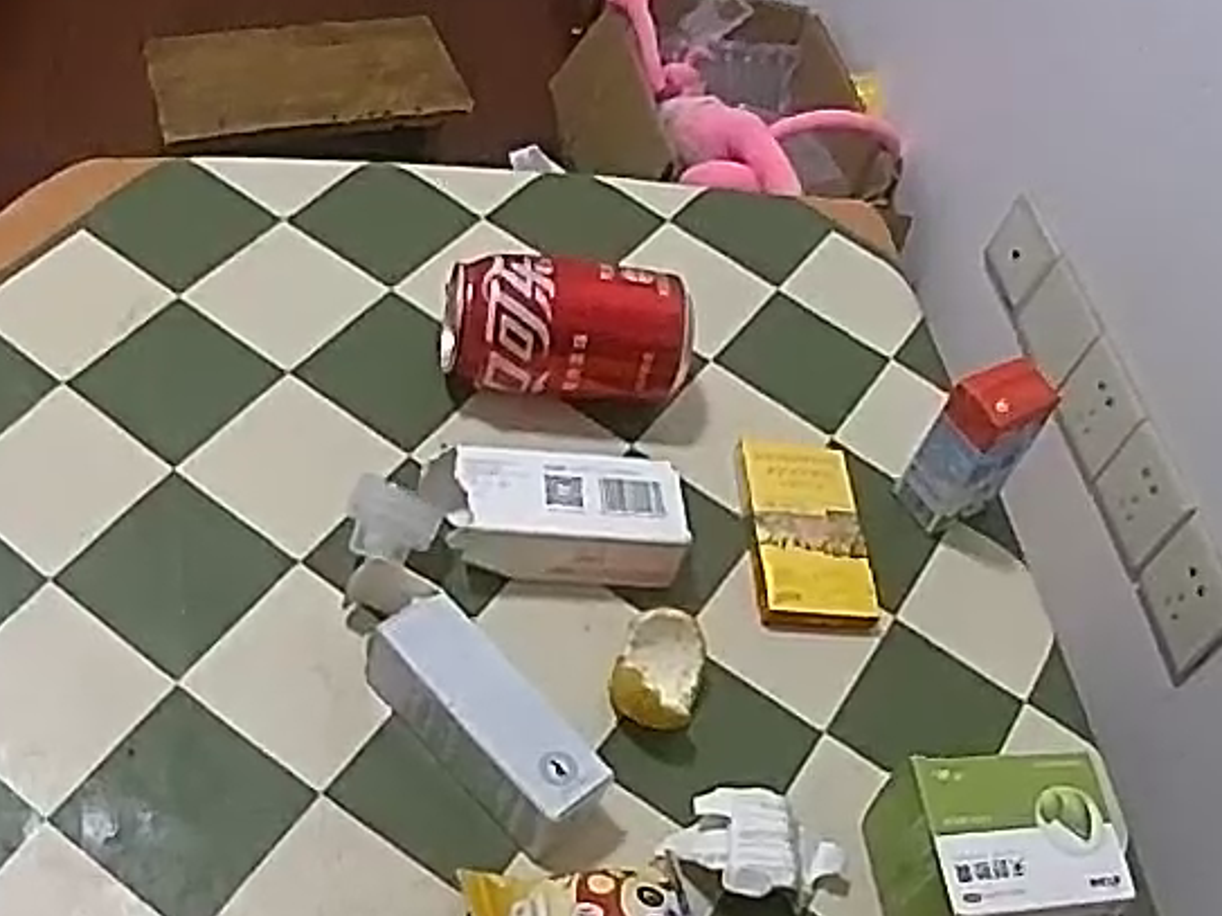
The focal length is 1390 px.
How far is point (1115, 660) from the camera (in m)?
1.099
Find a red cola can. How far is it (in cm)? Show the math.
Pixel: (565, 331)
Edges: (443, 321), (692, 344)
Apparent size = sqrt((692 - 443)**2 + (344 - 321)**2) = 250 px
Real size ~ 11.7 cm
Depth = focal length * real size / apparent size = 1390 * 11.7 / 250 = 65.1 cm
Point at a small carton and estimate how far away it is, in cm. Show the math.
Pixel: (982, 444)
Edges: (934, 518), (1025, 358)
Apparent size = sqrt((1025 - 934)**2 + (518 - 358)**2) = 184 px
Real size ~ 9.3 cm
Depth = focal length * real size / apparent size = 1390 * 9.3 / 184 = 70.3 cm
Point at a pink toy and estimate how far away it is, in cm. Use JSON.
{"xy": [716, 127], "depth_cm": 126.7}
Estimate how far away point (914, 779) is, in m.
0.544
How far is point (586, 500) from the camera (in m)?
0.599
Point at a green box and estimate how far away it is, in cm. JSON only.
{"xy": [1000, 860], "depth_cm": 53.0}
